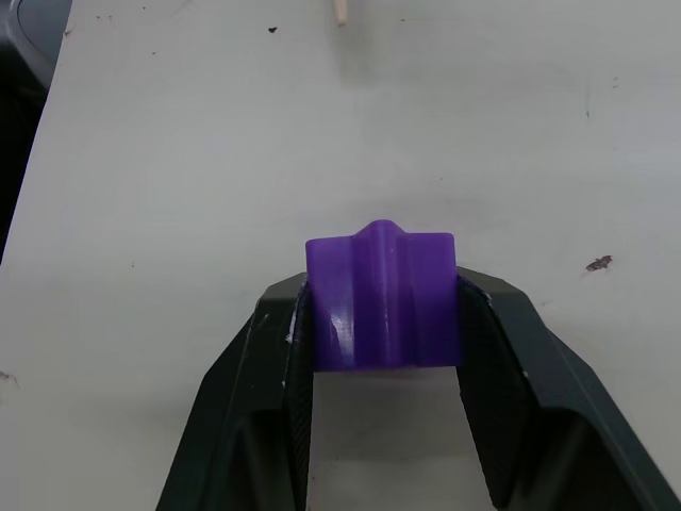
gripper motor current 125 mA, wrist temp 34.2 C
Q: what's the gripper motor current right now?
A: 125 mA
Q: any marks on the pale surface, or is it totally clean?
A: It's not clean; there are a few small dark specks and scuffs scattered on it.
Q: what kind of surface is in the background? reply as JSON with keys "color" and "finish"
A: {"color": "off-white/light grey", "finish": "mostly smooth"}
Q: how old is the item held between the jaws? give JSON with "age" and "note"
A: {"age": null, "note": "can't tell its age from a photo"}
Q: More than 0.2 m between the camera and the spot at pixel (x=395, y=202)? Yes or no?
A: no
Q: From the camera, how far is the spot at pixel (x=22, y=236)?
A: 0.117 m from the camera.
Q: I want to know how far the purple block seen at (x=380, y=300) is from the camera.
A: 0.081 m from the camera.
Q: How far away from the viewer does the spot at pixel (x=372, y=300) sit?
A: Maybe 0.082 m.
